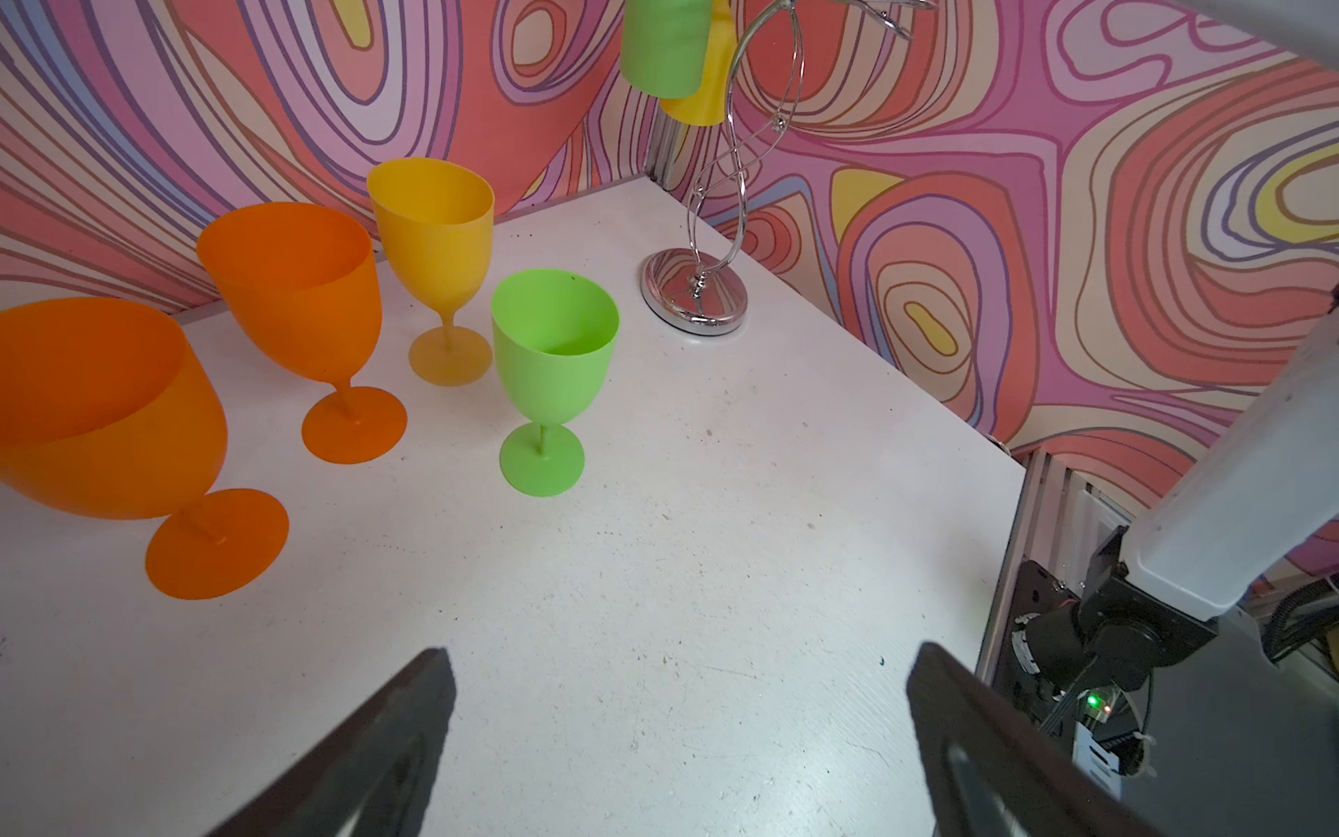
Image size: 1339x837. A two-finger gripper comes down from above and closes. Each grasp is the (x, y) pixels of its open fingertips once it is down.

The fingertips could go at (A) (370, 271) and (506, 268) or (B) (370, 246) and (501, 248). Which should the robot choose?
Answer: B

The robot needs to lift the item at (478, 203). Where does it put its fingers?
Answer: [[370, 241], [501, 246]]

